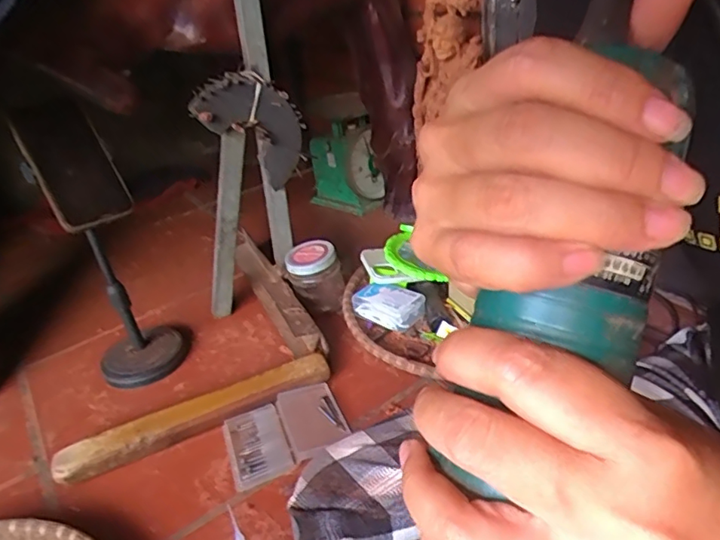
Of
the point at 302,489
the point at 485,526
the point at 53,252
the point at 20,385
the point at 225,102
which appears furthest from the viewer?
the point at 53,252

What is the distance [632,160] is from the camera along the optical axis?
14.5cm

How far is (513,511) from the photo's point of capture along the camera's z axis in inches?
5.99

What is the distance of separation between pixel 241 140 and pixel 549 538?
62.2 cm

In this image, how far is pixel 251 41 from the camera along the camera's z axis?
2.076 ft

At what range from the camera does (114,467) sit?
0.587 m

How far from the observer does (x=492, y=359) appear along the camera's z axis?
5.94 inches

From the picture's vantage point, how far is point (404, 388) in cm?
64.8

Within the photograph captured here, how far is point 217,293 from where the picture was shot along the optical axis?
78.6 centimetres

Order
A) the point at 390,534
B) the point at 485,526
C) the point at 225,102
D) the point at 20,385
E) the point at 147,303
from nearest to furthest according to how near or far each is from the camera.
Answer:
the point at 485,526 → the point at 390,534 → the point at 225,102 → the point at 20,385 → the point at 147,303

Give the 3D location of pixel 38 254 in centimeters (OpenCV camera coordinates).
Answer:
(-60.9, -2.9, 104.2)

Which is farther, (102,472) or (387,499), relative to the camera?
(102,472)

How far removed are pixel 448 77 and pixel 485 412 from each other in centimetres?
72.0

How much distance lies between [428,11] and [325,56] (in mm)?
375

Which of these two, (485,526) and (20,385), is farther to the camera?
(20,385)

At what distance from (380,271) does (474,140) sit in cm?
59.0

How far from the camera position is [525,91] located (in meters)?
0.160

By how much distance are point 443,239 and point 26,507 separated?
0.593 m

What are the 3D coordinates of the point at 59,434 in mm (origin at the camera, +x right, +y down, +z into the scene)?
(-356, 195, 652)

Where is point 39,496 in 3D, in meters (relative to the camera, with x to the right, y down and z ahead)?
(-0.332, 0.235, 0.571)

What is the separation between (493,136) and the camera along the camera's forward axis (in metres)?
0.161

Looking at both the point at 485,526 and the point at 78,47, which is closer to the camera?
the point at 485,526

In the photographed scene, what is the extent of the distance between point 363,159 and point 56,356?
1.948ft
